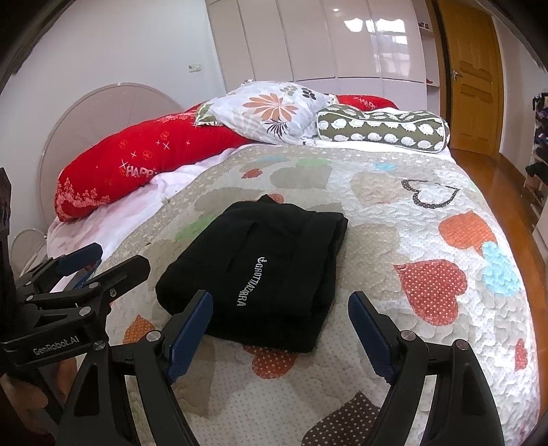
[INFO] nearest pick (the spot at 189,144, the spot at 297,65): The spot at 189,144.
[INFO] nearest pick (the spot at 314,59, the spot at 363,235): The spot at 363,235.
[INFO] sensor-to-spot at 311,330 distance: 17.2 cm.
